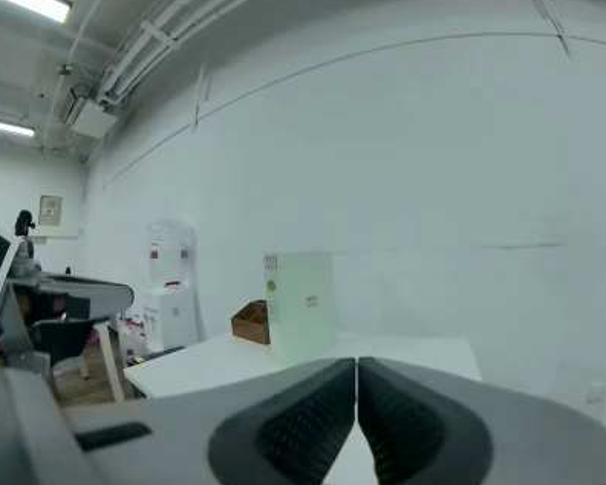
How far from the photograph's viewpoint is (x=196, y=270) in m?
1.654

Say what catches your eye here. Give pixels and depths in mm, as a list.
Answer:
- brown wooden organiser (251, 317): 868 mm
- white table (417, 352): 607 mm
- pale green flat panel (300, 305): 638 mm

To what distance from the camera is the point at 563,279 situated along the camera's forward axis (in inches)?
21.59

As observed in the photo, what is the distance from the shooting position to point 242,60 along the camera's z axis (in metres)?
1.557

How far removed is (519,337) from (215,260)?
5.676 feet

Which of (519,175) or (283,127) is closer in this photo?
(519,175)

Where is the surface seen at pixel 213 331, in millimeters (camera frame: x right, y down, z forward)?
(-638, 609, 1557)

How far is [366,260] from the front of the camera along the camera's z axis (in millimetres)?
1004

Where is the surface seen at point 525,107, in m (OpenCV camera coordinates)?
(0.927, -0.605, 0.621)

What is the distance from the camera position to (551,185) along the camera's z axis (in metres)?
0.580

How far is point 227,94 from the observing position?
1.584 metres

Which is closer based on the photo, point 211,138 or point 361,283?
point 361,283

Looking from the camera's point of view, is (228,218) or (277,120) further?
(228,218)

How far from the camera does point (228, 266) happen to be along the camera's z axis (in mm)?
1469

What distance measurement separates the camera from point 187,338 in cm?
156.9

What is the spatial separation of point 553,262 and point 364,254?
81.5 centimetres

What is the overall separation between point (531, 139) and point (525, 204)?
11.47 inches

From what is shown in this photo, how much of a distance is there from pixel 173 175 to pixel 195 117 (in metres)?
0.511
